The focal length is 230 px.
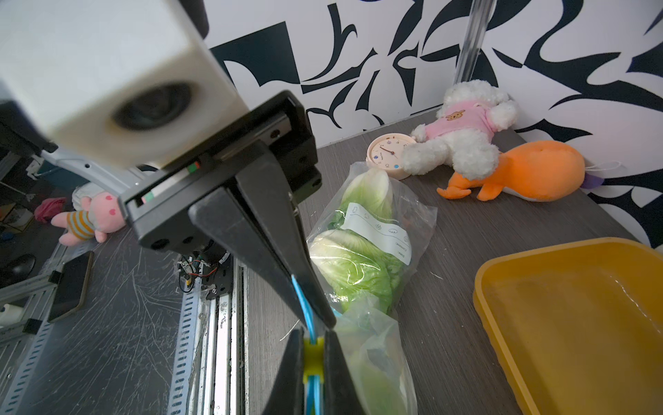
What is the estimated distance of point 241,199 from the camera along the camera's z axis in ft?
0.377

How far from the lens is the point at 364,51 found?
0.600 metres

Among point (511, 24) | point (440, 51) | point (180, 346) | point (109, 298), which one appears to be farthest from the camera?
point (440, 51)

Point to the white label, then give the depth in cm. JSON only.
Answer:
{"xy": [376, 230], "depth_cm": 39.9}

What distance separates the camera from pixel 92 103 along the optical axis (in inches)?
1.87

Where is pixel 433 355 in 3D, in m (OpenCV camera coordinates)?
(0.181, 0.214, 0.366)

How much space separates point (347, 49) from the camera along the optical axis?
1.939 feet

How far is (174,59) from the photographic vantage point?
2.01 inches

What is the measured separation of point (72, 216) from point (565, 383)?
1114 mm

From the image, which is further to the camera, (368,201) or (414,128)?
(414,128)

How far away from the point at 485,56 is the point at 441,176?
1.116ft

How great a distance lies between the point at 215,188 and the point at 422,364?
1.329 feet

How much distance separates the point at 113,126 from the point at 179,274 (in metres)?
0.582

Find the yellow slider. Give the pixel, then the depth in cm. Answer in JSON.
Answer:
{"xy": [313, 353], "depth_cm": 8.5}

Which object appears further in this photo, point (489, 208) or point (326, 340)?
point (489, 208)

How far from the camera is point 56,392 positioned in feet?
1.514

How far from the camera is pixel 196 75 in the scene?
62mm

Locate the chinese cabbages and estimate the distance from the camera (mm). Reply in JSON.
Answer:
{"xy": [346, 266], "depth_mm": 383}

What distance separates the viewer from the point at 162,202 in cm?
10.9

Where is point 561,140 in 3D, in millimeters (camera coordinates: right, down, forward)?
(502, -134, 481)
